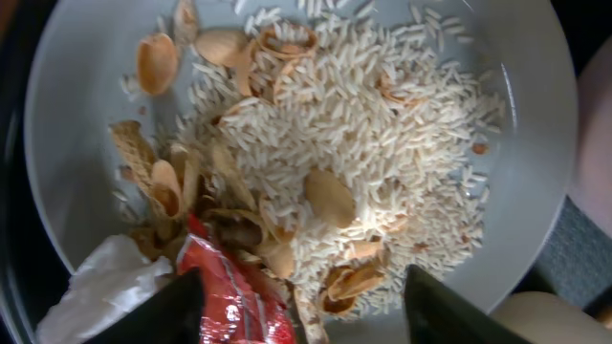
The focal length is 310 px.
Sliding the crumpled red wrapper near [240, 306] toward the white wad near [106, 288]? Push it left or right, as the camera sees it? left
After mirroring the image left-to-right, would the crumpled red wrapper near [240, 306] sit to the left or right of the white wad near [106, 288]? left
